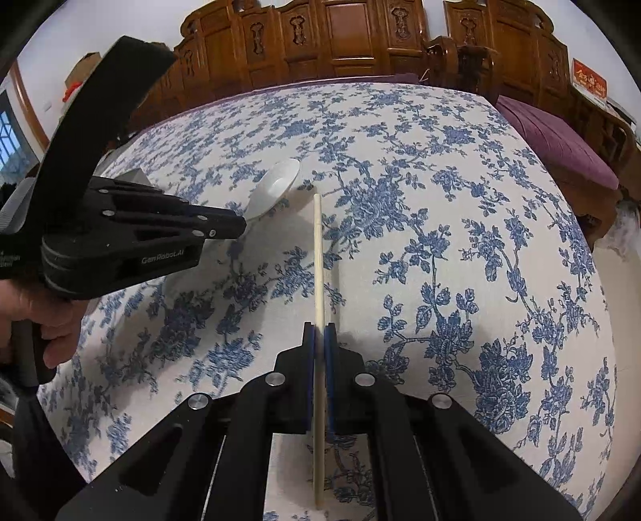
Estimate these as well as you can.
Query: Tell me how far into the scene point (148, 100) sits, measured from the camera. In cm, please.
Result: Roughly 112.0 centimetres.
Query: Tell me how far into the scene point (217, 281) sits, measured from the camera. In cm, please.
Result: Roughly 18.8 centimetres.
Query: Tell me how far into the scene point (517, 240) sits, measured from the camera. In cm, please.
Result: Roughly 16.1 centimetres.
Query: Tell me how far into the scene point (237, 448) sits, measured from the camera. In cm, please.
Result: Roughly 4.9 centimetres.
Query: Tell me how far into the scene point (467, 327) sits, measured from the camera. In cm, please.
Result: Roughly 13.4 centimetres.
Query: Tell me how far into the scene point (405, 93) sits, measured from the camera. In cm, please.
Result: Roughly 37.9 centimetres.
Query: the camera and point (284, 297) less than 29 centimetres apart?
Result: yes
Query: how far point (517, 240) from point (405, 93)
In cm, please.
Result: Approximately 39.5 centimetres.
